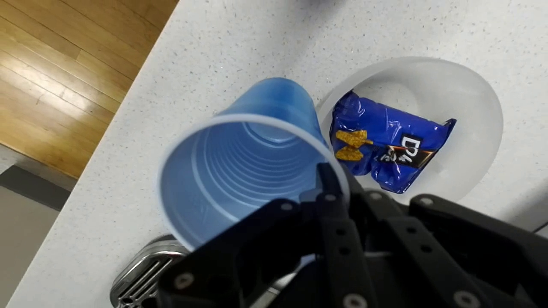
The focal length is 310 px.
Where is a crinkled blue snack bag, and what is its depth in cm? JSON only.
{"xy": [389, 136], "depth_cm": 35.7}
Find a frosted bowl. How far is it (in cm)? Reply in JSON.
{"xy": [479, 132], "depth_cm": 39.5}
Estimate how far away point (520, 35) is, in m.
0.355
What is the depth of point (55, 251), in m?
0.494
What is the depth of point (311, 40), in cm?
35.0
